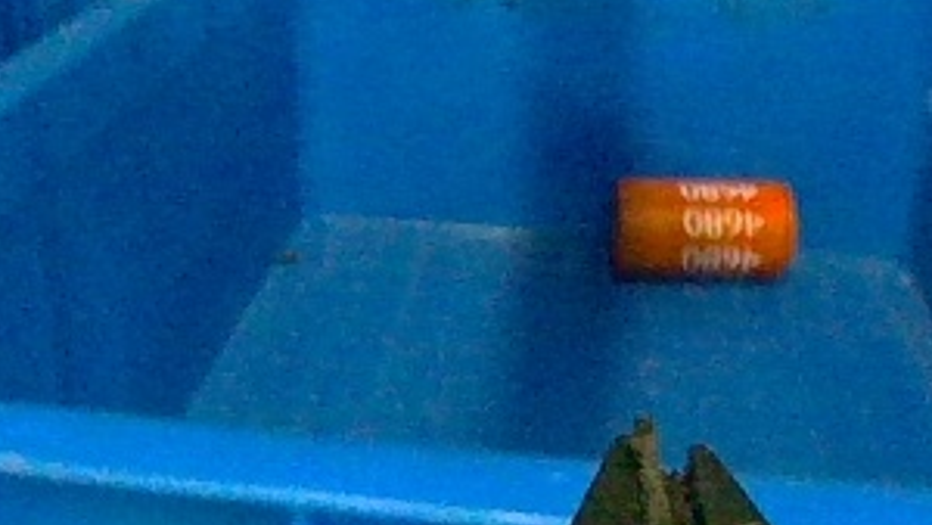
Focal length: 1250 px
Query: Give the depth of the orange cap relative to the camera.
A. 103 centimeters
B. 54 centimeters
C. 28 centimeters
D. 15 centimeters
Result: B
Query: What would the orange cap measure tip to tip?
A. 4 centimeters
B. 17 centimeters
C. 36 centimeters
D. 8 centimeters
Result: D
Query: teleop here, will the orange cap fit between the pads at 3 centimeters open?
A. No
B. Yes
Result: A
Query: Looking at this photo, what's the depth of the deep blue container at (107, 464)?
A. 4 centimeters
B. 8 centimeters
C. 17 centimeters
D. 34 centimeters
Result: C
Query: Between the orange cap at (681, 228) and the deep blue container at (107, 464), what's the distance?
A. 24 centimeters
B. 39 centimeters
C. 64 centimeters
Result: B
